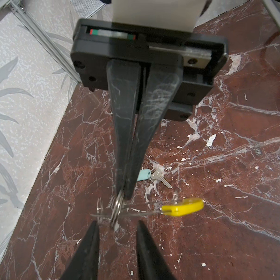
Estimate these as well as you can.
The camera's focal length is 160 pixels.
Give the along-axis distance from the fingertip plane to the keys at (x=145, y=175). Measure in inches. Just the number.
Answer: 7.9
